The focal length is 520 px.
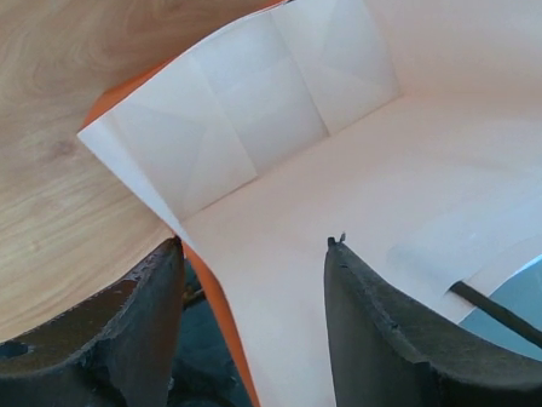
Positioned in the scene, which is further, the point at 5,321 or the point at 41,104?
the point at 5,321

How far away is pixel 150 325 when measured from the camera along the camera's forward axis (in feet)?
0.32

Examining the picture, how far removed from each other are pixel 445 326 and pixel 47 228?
34.6 centimetres

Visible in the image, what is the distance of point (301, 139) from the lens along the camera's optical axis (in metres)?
0.43

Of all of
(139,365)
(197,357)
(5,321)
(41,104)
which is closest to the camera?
(139,365)

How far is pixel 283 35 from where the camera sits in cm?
40.7

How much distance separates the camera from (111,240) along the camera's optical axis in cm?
39.2

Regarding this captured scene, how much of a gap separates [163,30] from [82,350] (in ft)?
1.09

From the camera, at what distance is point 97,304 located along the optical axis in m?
0.10

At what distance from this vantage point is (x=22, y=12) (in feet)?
1.12

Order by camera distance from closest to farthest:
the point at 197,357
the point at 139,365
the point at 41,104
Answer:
1. the point at 139,365
2. the point at 41,104
3. the point at 197,357

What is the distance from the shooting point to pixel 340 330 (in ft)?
0.39

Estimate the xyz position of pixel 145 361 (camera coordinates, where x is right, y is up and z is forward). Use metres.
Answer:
(-0.022, -0.028, 0.094)

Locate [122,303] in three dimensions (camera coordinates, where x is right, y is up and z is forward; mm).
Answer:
(-27, -18, 94)

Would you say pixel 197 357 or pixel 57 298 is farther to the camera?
pixel 197 357

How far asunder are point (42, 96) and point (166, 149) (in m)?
0.10

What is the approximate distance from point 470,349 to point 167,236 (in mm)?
343

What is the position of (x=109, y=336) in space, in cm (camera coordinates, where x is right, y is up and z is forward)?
(-2.5, -2.0, 7.9)

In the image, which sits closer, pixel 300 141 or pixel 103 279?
pixel 103 279

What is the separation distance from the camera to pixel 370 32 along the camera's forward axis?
1.374 feet

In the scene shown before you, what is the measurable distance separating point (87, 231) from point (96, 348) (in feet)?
1.09

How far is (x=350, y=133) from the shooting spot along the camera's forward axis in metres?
0.42

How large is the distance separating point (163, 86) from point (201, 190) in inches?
3.54
